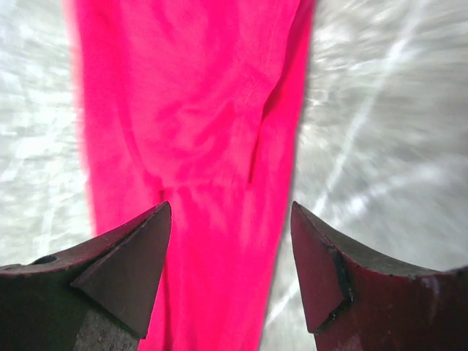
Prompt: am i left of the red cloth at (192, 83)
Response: No.

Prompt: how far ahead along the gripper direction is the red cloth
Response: ~145mm.

